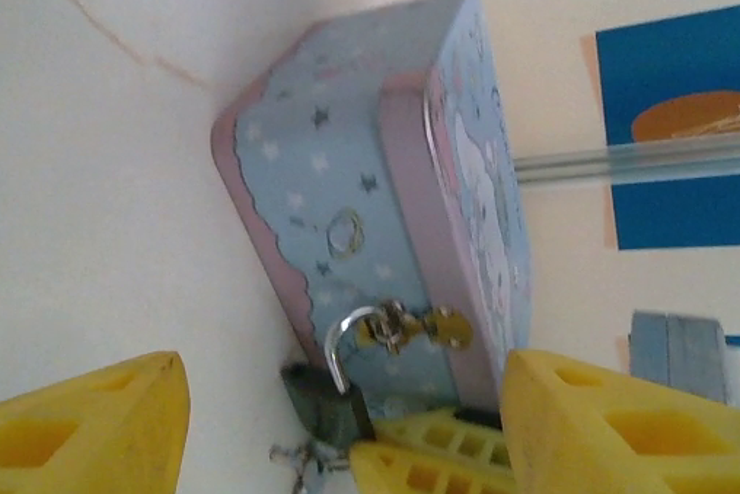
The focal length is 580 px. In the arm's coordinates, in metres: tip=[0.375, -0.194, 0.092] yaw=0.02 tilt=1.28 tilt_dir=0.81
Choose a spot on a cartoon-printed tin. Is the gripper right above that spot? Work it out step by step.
Cartoon-printed tin: pixel (364, 159)
Spot straight below the gripper: (21, 374)
Error right in the image ≈ 0.062 m
Error up in the image ≈ 0.059 m
Image right, in the arm's axes = (cos(yaw), sin(yaw)) = (cos(0.02), sin(0.02)) = (1.000, 0.020)
Image up, in the arm's axes = (-sin(yaw), cos(yaw)) = (-0.020, 1.000)
Move = error right × image right + error up × image up = 0.062 × (1.000, 0.020) + 0.059 × (-0.020, 1.000) = (0.061, 0.060) m
Goal = tip + move = (0.375, -0.194) + (0.061, 0.060) = (0.436, -0.134) m
Length of the move = √(0.061² + 0.060²) = 0.086 m
Lined up (within 0.02 m)? 0.086 ≥ 0.02, so no
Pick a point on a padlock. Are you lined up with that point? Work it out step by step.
Padlock: pixel (328, 404)
Spot straight below the gripper: (21, 374)
Error right in the image ≈ 0.106 m
Error up in the image ≈ -0.014 m
Image right, in the arm's axes = (cos(yaw), sin(yaw)) = (cos(0.02), sin(0.02)) = (1.000, 0.020)
Image up, in the arm's axes = (-sin(yaw), cos(yaw)) = (-0.020, 1.000)
Move = error right × image right + error up × image up = 0.106 × (1.000, 0.020) + (-0.014) × (-0.020, 1.000) = (0.106, -0.012) m
Goal = tip + move = (0.375, -0.194) + (0.106, -0.012) = (0.481, -0.206) m
Length of the move = √(0.106² + (-0.012)²) = 0.107 m
Lined up (within 0.02 m)? 0.107 ≥ 0.02, so no
